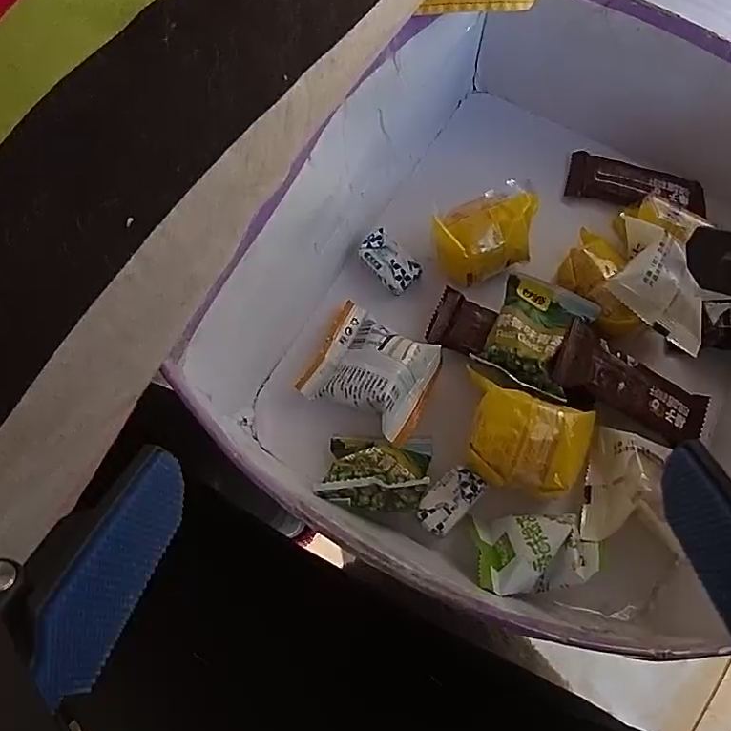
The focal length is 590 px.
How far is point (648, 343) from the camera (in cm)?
32.6
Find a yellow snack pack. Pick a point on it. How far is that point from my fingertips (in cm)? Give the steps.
Where the fingertips would meet: at (422, 441), depth: about 13.1 cm
Yellow snack pack: at (524, 441), depth: about 26.5 cm
Forward = object depth - fingertip depth = 26.5 - 13.1 = 13.4 cm
Right of the fingertips: about 4.7 cm
Down from the fingertips: about 3.7 cm
Total distance = sqrt(forward^2 + right^2 + down^2) = sqrt(13.4^2 + 4.7^2 + 3.7^2) = 14.7 cm
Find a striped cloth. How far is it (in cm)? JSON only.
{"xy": [15, 10], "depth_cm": 11.2}
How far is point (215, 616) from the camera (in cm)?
19.9
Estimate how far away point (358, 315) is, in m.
0.323
